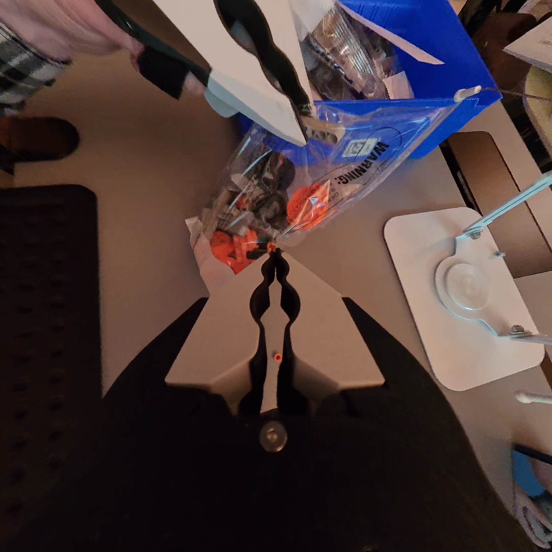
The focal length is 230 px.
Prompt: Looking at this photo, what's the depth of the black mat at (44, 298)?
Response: About 8.5 inches

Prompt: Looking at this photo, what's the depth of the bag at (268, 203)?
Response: About 6.2 inches

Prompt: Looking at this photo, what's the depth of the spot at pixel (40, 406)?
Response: About 7.6 inches

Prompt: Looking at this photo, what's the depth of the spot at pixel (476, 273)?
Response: About 12.0 inches

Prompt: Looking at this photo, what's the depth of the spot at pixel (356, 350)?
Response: About 2.9 inches

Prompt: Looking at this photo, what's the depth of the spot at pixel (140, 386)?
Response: About 2.5 inches

